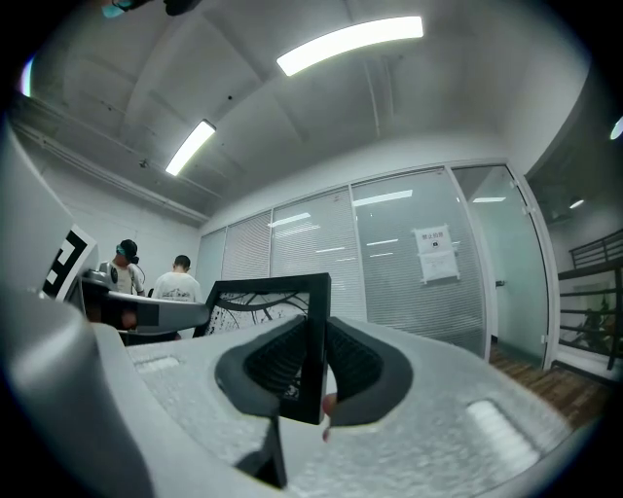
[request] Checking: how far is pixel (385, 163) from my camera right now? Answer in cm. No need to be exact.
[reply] Its depth is about 158 centimetres.
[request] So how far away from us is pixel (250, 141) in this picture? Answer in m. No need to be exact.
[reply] It's 2.29 metres away.
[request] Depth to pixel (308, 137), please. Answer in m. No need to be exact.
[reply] It's about 2.31 metres away.
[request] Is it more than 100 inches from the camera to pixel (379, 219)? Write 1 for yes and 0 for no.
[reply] 0
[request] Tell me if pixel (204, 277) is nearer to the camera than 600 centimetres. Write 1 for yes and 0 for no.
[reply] 1
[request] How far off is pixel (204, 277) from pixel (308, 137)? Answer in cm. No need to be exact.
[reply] ~335 centimetres
